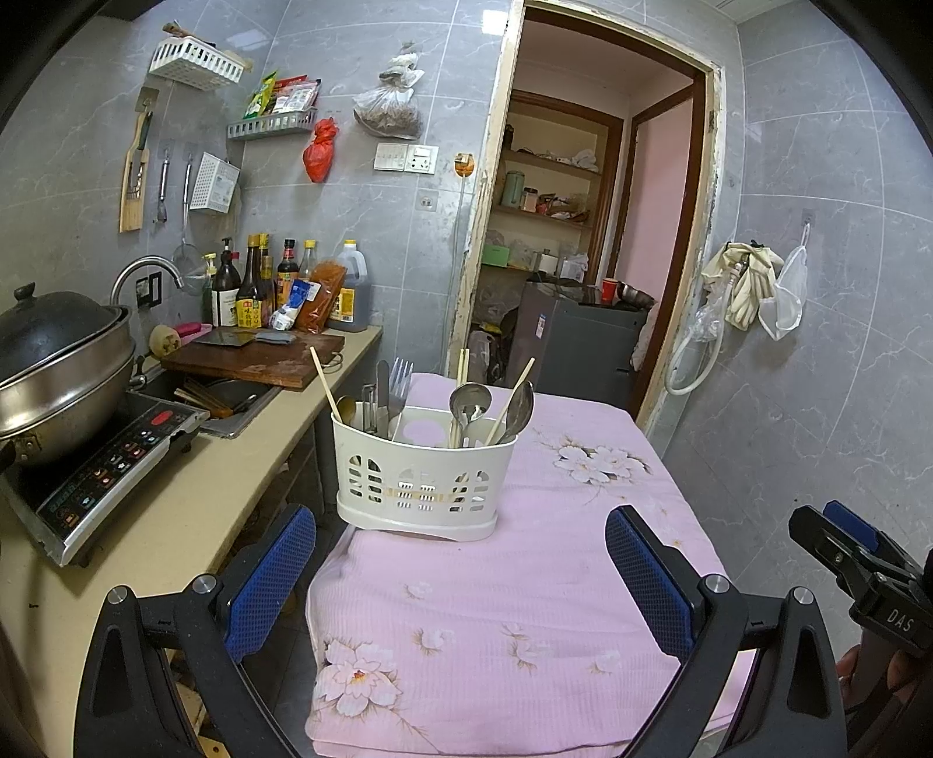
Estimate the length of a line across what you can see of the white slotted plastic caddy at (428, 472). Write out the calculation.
Actual size ≈ 17.5 cm
Edges: (336, 460), (503, 482)
Size in the image = √((503 - 336)² + (482 - 460)²) = 168 px
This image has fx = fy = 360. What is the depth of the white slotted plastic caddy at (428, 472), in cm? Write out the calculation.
Depth = focal length × actual size / size in the image = 360 × 17.5 / 168 = 37.5 cm
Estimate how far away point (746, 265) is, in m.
0.73
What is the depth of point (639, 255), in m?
1.60
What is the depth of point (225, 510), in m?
0.34
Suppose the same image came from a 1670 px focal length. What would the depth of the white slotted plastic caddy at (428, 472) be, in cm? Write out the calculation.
Depth = focal length × actual size / size in the image = 1670 × 17.5 / 168 = 174.0 cm
